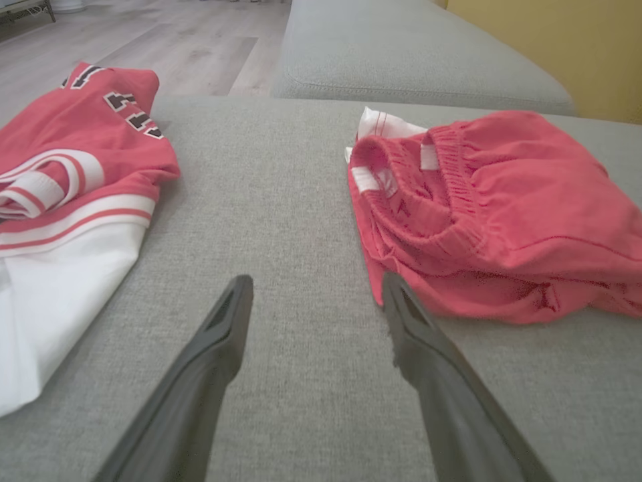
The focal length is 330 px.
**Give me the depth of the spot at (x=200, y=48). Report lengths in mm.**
1850

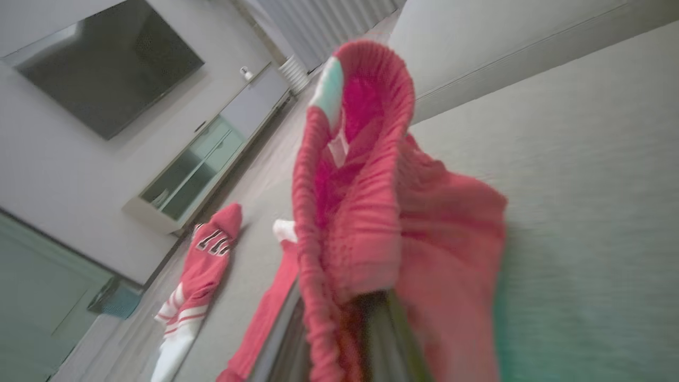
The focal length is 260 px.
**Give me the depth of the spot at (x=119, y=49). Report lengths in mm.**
1959

